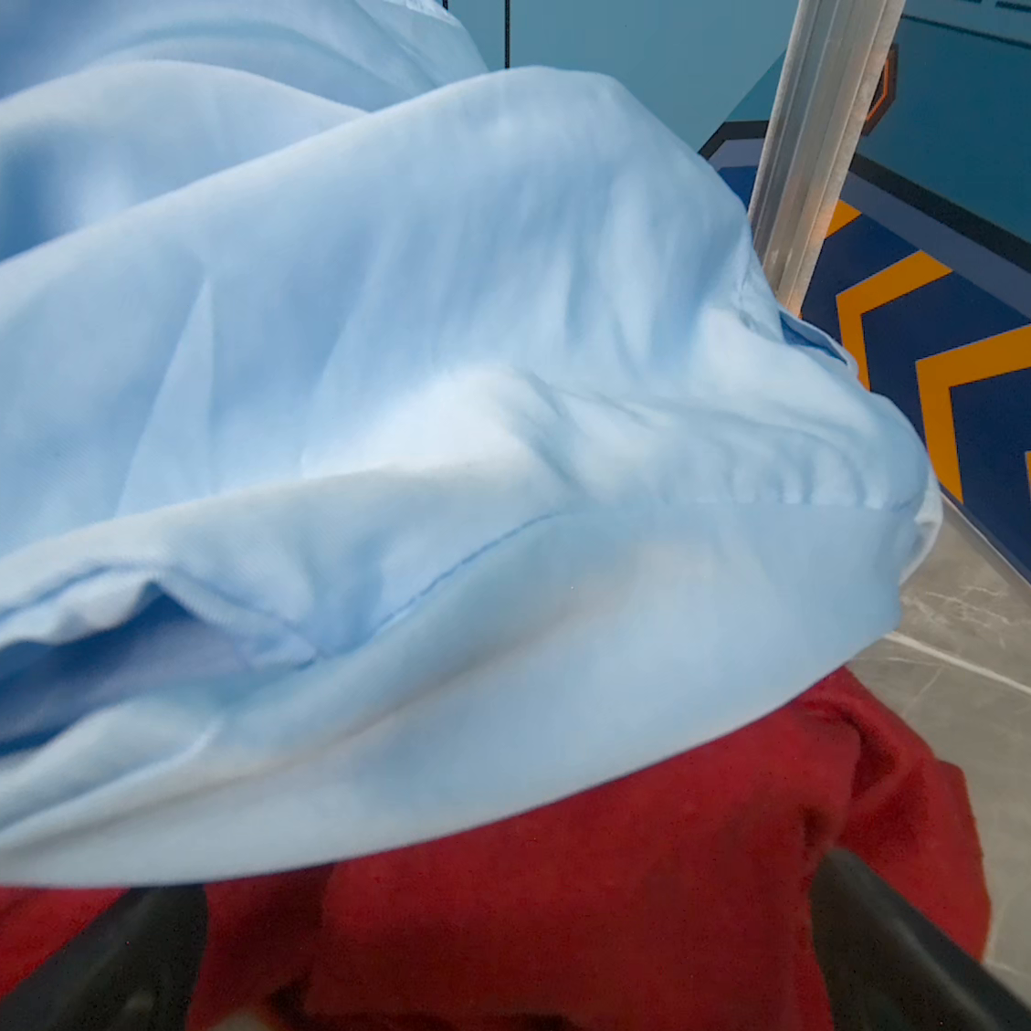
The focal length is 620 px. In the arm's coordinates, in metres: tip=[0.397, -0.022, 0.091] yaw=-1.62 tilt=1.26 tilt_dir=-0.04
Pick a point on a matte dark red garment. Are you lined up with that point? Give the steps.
Matte dark red garment: pixel (572, 949)
Going straight down, the gripper lands at: (500, 889)
Gap right in the picture ≈ 0.011 m
Gap up in the picture ≈ -0.005 m
Picture right, in the arm's axes = (cos(yaw), sin(yaw)) = (cos(-1.62), sin(-1.62)) = (-0.049, -0.999)
Picture up, in the arm's axes = (-sin(yaw), cos(yaw)) = (0.999, -0.049)
Move = gap right × picture right + gap up × picture up = 0.011 × (-0.049, -0.999) + (-0.005) × (0.999, -0.049) = (-0.006, -0.011) m
New position = tip + move = (0.397, -0.022) + (-0.006, -0.011) = (0.391, -0.033) m
Length of the move = √((-0.006)² + (-0.011)²) = 0.013 m
Lined up (within 0.02 m)? 0.013 < 0.02, so yes
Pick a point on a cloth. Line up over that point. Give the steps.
Cloth: pixel (262, 466)
Going straight down, the gripper lands at: (500, 889)
Gap right in the picture ≈ -0.041 m
Gap up in the picture ≈ 0.050 m
Picture right, in the arm's axes = (cos(yaw), sin(yaw)) = (cos(-1.62), sin(-1.62)) = (-0.049, -0.999)
Picture up, in the arm's axes = (-sin(yaw), cos(yaw)) = (0.999, -0.049)
Move = gap right × picture right + gap up × picture up = -0.041 × (-0.049, -0.999) + 0.050 × (0.999, -0.049) = (0.052, 0.039) m
New position = tip + move = (0.397, -0.022) + (0.052, 0.039) = (0.449, 0.017) m
Length of the move = √(0.052² + 0.039²) = 0.065 m
Lined up to begin with (within 0.02 m)? 0.065 ≥ 0.02, so no
